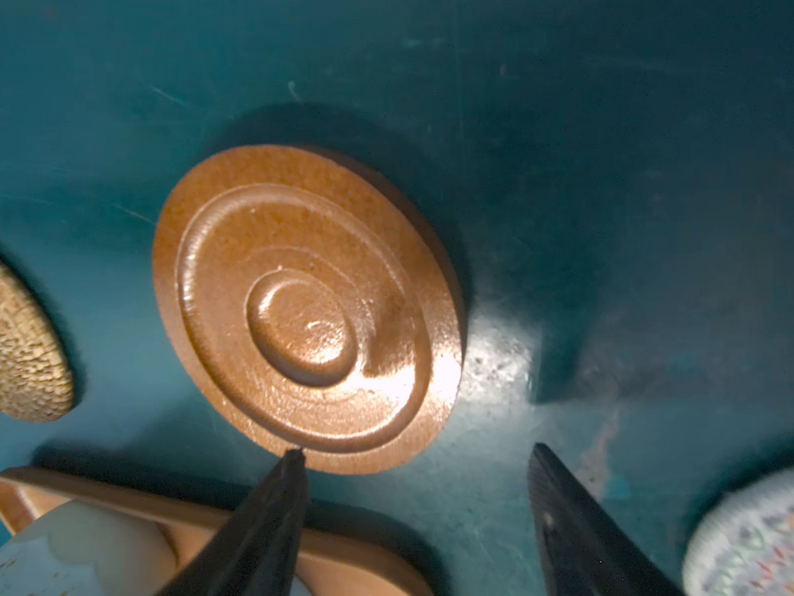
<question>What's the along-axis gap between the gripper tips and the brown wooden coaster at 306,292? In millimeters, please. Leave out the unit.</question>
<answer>31</answer>
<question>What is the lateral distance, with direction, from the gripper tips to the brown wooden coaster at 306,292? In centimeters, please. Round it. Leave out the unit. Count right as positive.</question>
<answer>-3</answer>
